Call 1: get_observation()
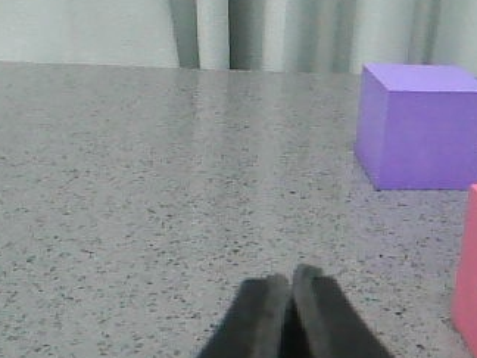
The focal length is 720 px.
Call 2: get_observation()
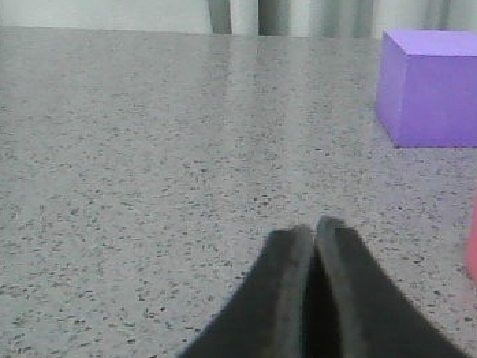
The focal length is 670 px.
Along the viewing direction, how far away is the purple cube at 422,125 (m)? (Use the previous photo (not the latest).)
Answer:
0.395 m
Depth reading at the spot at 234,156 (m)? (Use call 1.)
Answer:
0.452 m
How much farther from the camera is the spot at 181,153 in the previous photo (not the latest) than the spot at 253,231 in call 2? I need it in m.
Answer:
0.137 m
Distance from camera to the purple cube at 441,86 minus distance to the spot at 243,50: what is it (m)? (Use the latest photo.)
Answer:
-0.208 m
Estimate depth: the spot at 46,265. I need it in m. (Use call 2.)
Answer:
0.291 m
